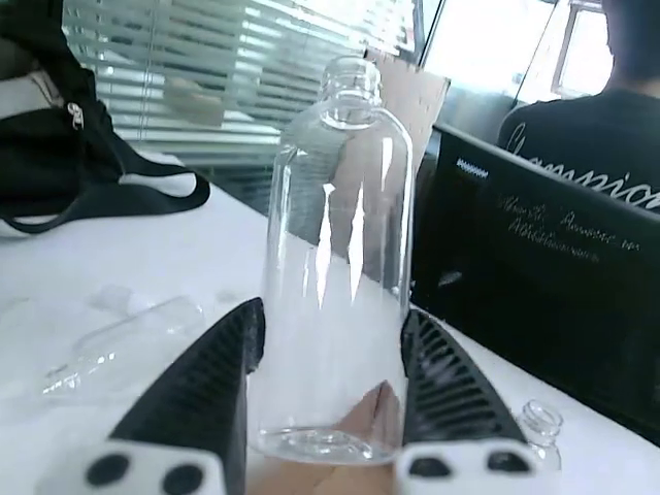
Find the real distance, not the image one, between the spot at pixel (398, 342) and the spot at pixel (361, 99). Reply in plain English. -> Best guess: 73 mm.
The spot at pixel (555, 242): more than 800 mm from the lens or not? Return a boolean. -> False
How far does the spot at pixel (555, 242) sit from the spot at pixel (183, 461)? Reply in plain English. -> approx 593 mm
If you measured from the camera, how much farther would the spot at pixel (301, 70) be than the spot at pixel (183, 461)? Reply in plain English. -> I'd say 1241 mm.
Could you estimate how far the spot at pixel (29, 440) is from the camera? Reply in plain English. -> Roughly 267 mm.
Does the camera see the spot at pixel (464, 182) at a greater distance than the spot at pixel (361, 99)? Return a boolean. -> True
